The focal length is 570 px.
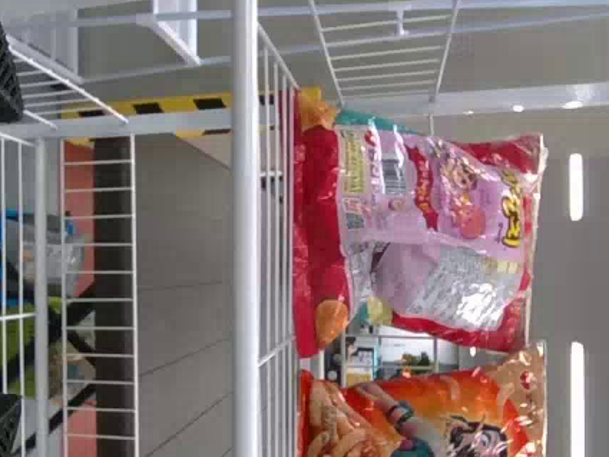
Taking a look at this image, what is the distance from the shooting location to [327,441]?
416 mm

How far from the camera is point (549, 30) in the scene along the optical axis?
1444 millimetres

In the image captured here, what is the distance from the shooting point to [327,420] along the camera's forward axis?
41.9cm

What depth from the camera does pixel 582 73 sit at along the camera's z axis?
1.428 metres

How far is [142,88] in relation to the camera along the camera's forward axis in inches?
63.32
